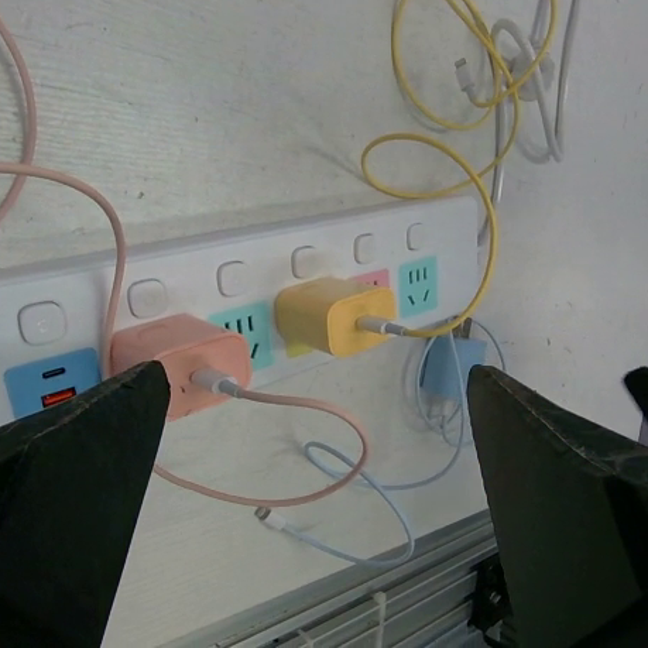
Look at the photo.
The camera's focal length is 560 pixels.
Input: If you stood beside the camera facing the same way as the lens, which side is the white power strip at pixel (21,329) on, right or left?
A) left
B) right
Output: A)
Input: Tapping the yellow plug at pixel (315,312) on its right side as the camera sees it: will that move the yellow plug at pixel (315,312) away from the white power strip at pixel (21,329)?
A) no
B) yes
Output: A)
